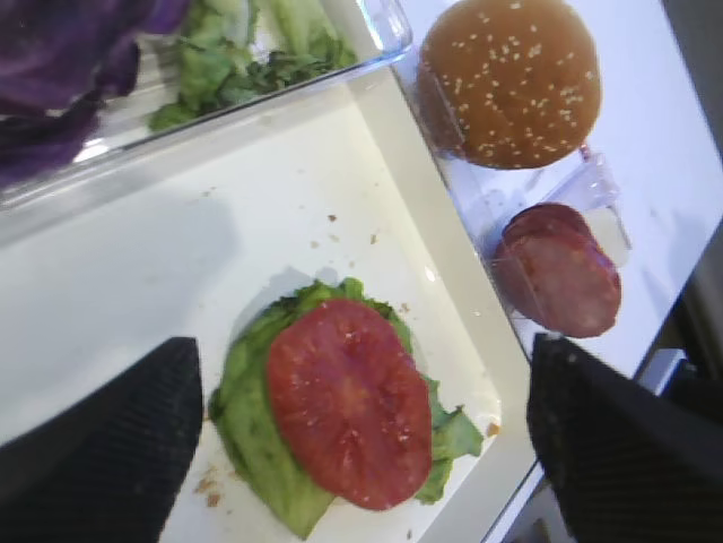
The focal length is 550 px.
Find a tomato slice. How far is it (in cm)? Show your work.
Position in the image: (347, 390)
Opposite edges: (300, 319), (408, 498)
Span in pixels = sqrt((408 - 300)**2 + (498 - 319)**2) = 209 px
Real span ~ 7.8 cm
Depth = focal length * real span / span in pixels = 550 * 7.8 / 209 = 20.5 cm
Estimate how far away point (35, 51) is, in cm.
16.3
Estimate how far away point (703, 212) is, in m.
0.556
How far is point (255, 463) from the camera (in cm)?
20.5
